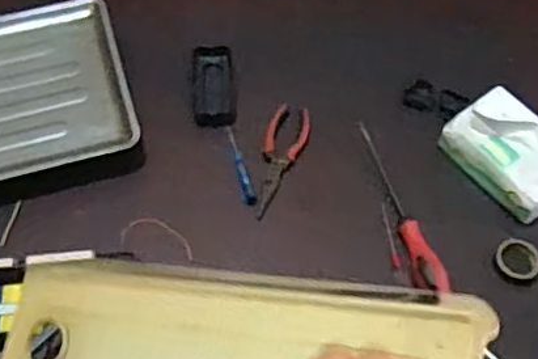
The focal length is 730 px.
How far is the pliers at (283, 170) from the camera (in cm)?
86.9
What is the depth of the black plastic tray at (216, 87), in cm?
92.9
